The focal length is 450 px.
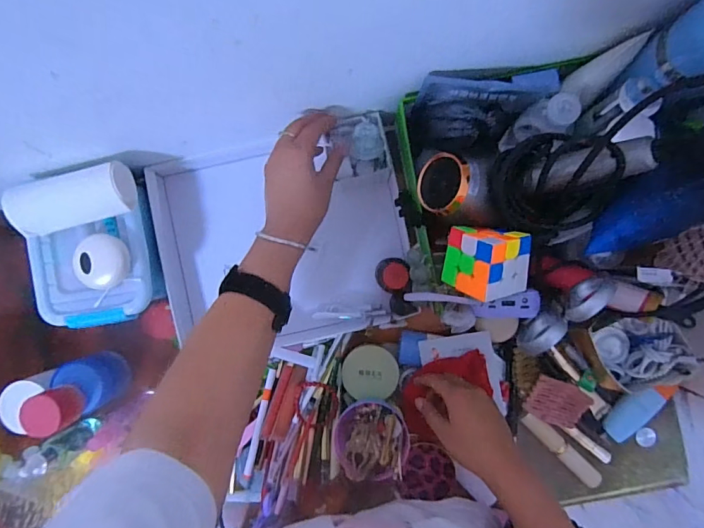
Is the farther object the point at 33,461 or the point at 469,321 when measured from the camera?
the point at 33,461

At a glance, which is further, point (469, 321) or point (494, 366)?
point (494, 366)

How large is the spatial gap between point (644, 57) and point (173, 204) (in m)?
0.552

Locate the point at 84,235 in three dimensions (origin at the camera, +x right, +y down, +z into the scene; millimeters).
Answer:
(-302, -32, 508)

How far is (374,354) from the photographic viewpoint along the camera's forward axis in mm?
566

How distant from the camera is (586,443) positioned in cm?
56.4

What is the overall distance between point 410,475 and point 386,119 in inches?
16.55

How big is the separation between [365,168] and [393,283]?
150 millimetres

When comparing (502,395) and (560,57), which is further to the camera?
(502,395)

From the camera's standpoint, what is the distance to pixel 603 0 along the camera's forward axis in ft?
1.359

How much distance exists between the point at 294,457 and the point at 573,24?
55.6cm

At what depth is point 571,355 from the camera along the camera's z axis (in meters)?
0.558

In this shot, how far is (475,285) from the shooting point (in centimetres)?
40.7

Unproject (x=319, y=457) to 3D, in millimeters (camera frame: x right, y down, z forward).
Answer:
(-40, 238, 550)

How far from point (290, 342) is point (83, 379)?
0.251m

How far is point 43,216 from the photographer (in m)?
0.505

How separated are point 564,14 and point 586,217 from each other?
20.0cm

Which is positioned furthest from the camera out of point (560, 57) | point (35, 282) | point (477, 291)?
point (35, 282)

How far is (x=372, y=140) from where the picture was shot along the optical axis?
521 mm

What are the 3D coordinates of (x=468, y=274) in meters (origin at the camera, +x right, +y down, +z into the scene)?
(0.108, 0.010, 0.413)

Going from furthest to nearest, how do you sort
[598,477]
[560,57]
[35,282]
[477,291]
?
[598,477] → [35,282] → [560,57] → [477,291]

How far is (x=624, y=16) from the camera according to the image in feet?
1.342

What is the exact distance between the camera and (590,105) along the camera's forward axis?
447 mm
